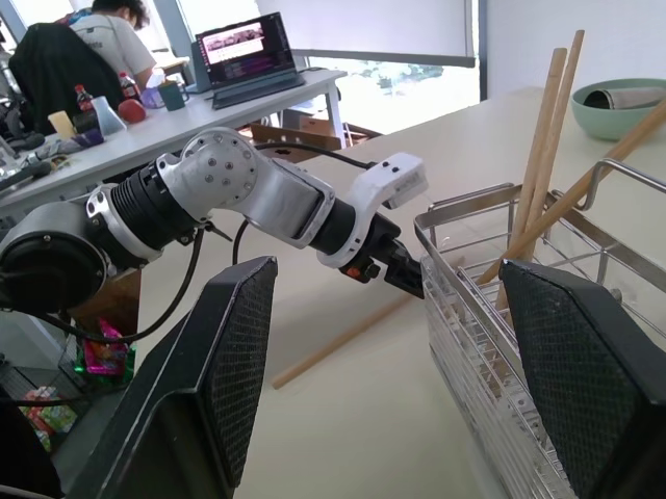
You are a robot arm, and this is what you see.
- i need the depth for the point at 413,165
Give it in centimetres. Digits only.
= 34.2
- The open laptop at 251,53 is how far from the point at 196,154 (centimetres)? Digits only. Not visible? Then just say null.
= 139.0
